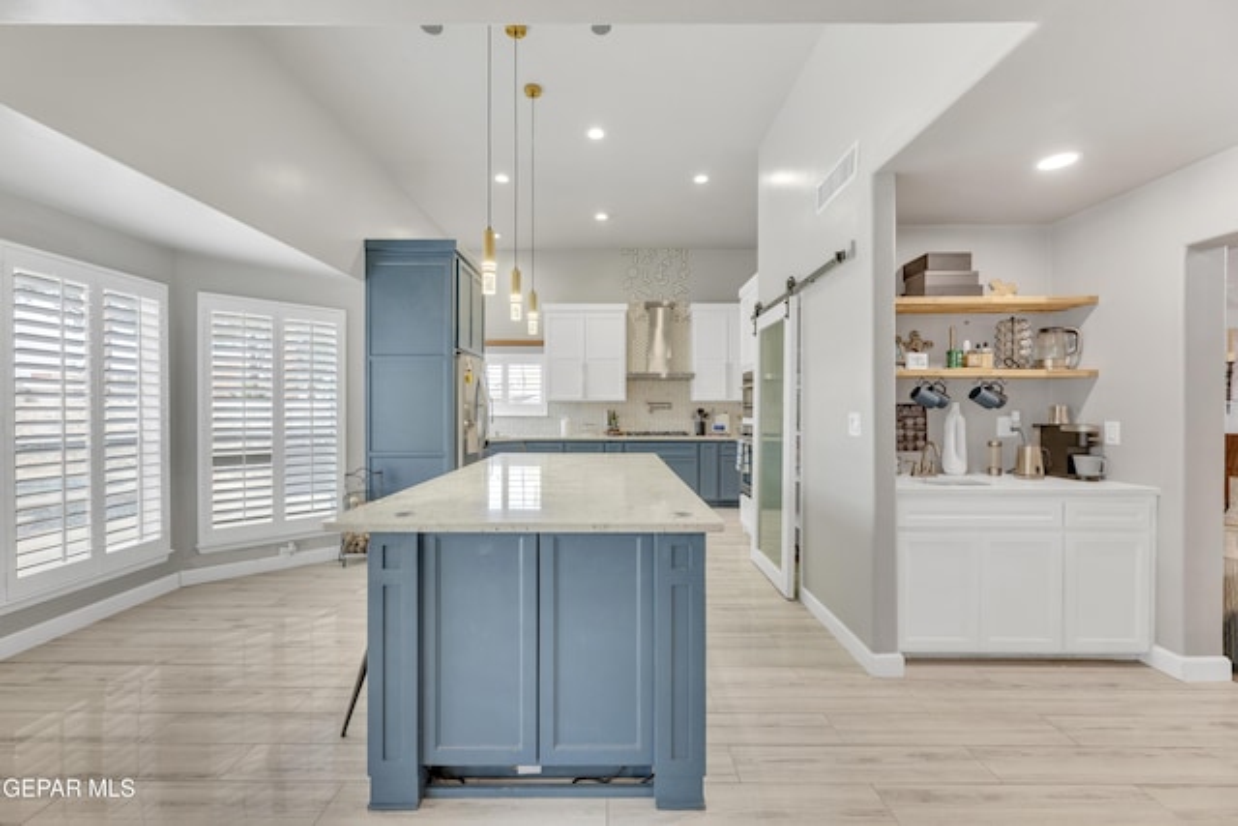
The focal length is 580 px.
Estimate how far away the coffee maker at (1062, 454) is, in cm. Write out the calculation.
Endpoints: (1038, 444), (1101, 444)
True span ≈ 33.2 cm
Span in pixels = 1101 - 1038 = 63 px
Distance = focal length × true span / span in pixels = 580 × 33.2 / 63 = 305.7 cm
